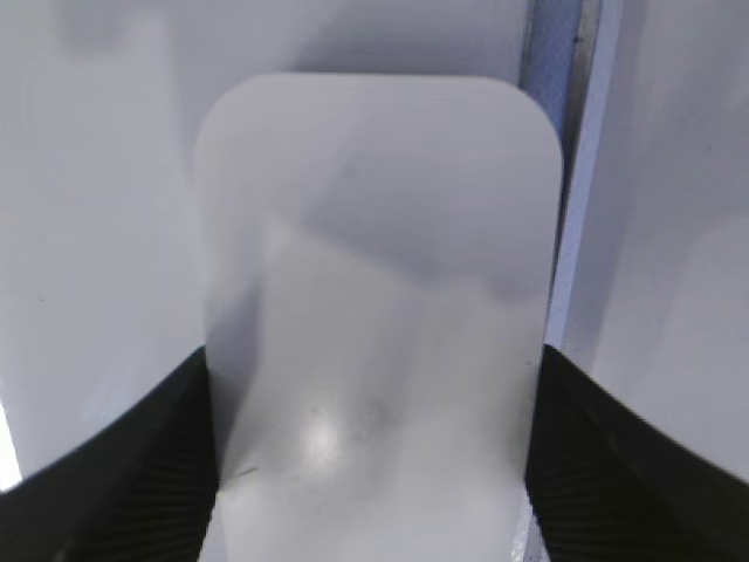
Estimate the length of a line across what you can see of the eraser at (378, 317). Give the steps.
Real size ≈ 6.1 cm
Endpoints: (208, 317), (544, 317)
Apparent size = 544 − 208 = 336 px
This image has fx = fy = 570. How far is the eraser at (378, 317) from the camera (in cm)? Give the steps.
Depth = focal length × real size ÷ apparent size = 570 × 6.1 ÷ 336 = 10.3 cm
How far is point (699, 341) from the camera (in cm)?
15.0
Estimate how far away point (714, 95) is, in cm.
12.3
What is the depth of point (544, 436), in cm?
10.1
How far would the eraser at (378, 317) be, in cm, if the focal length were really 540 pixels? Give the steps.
Depth = focal length × real size ÷ apparent size = 540 × 6.1 ÷ 336 = 9.8 cm
